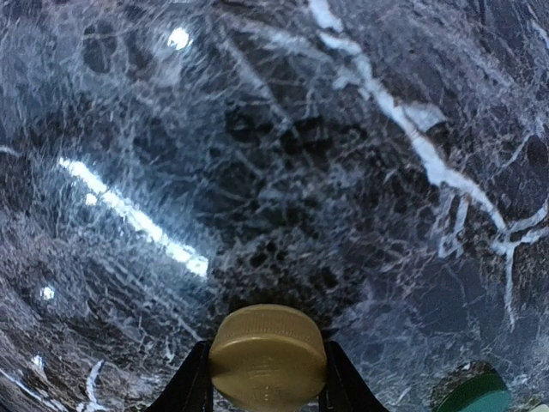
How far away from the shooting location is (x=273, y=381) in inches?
3.08

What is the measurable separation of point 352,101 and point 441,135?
2.9 cm

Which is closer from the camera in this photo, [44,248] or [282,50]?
[282,50]

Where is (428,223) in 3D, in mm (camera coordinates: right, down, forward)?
(51, 5, 82)

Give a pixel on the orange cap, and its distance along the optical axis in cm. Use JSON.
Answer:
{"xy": [268, 355], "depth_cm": 7.6}

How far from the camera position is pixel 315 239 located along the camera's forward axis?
86 millimetres

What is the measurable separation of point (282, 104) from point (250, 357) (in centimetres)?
7.2

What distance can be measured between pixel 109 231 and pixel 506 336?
0.554 feet

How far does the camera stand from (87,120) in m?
0.081

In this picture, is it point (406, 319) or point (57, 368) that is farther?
point (57, 368)

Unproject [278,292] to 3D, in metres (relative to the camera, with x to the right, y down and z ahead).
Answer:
(0.004, 0.027, 0.091)

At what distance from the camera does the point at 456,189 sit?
0.260ft

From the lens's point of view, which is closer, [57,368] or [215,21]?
[215,21]

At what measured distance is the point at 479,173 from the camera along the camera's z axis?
7.7 centimetres

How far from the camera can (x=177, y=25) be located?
7.2 cm

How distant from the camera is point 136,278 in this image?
0.308 feet

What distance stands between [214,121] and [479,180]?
0.085 meters

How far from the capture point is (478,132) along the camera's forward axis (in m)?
0.074
